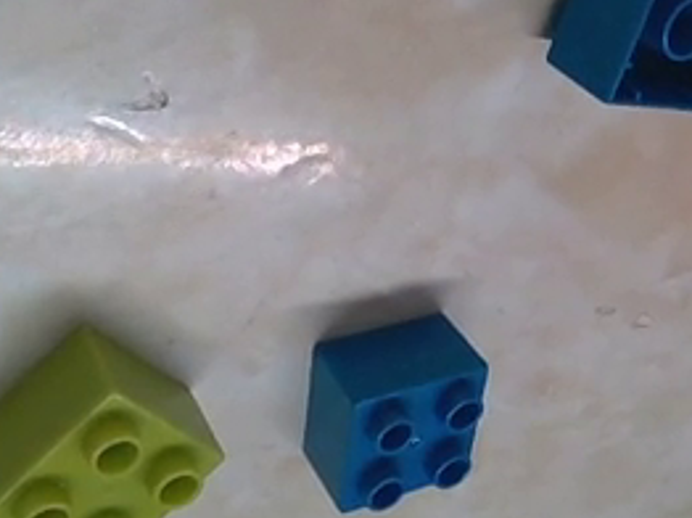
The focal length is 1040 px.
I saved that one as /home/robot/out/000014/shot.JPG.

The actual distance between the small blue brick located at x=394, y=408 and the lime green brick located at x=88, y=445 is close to 6.3 cm.
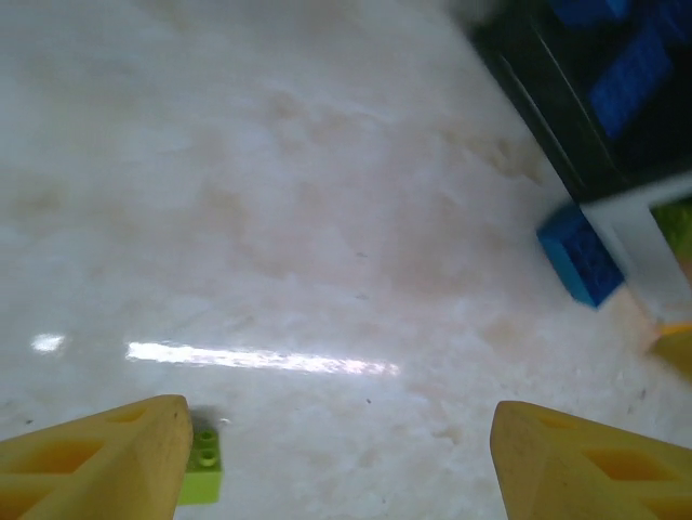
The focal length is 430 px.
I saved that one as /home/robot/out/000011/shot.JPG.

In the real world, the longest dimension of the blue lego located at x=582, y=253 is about 6.6 cm.
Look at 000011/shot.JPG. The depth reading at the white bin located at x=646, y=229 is 24.4 cm.
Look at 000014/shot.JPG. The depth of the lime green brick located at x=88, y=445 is 17.1 cm.
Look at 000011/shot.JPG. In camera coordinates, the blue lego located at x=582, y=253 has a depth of 26.3 cm.
